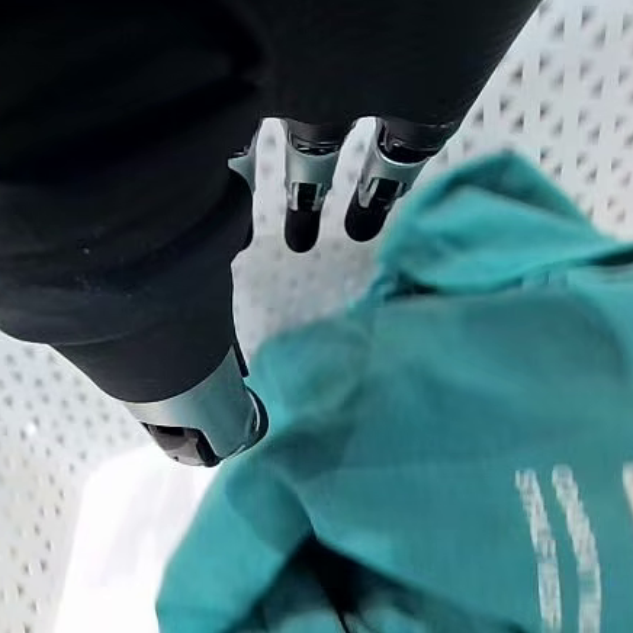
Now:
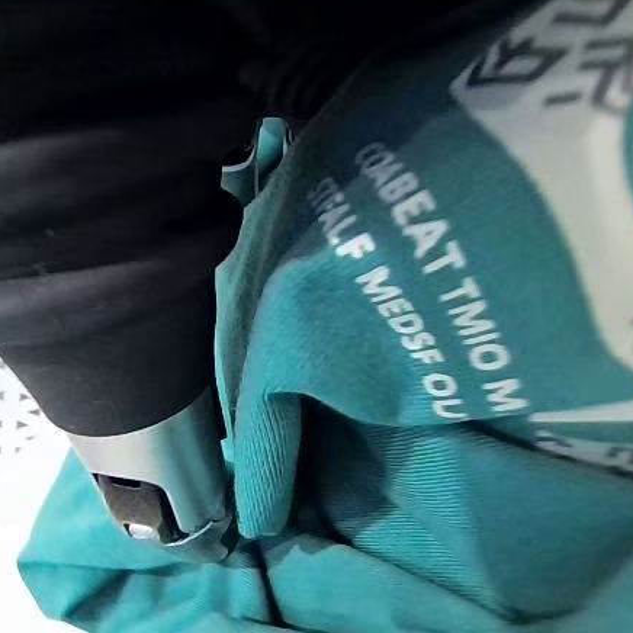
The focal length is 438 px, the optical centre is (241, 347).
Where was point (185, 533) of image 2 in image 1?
on the gripper
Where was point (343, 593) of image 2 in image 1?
out of view
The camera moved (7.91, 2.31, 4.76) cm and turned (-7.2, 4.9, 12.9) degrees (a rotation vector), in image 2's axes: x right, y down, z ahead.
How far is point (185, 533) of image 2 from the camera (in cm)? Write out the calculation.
Same point in image 1: it moves with the camera, so can't triangulate
Depth ≈ 8.2 cm
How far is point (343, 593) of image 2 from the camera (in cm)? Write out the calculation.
Same point in image 1: out of view, so can't triangulate
Depth ≈ 9.2 cm
